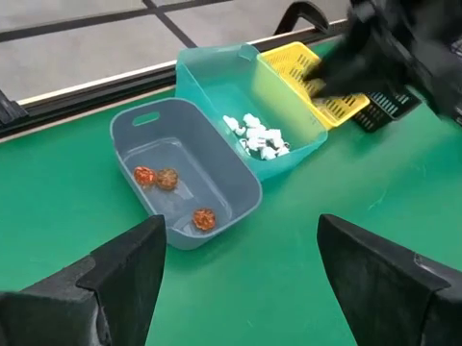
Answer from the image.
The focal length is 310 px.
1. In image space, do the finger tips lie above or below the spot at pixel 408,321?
The finger tips appear above the spot at pixel 408,321 in the picture.
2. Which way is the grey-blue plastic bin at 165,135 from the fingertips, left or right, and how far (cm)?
7 cm to the left to line up with the grey-blue plastic bin at 165,135.
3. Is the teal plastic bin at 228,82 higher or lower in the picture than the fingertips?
In the picture, the teal plastic bin at 228,82 appears higher than the fingertips.
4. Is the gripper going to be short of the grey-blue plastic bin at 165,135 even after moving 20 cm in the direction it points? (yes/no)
yes
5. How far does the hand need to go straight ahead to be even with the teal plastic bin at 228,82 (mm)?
About 401 mm, forward only.
